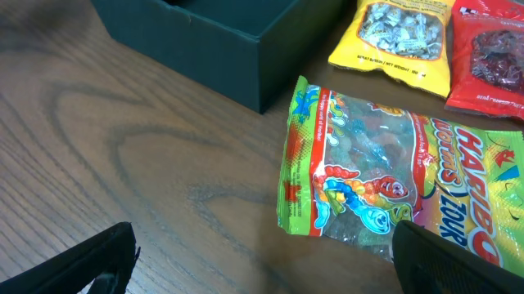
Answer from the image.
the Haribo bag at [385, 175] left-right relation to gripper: Right.
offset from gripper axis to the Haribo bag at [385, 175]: Right 8 centimeters, then down 2 centimeters.
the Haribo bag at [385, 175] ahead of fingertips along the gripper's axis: 8 centimeters.
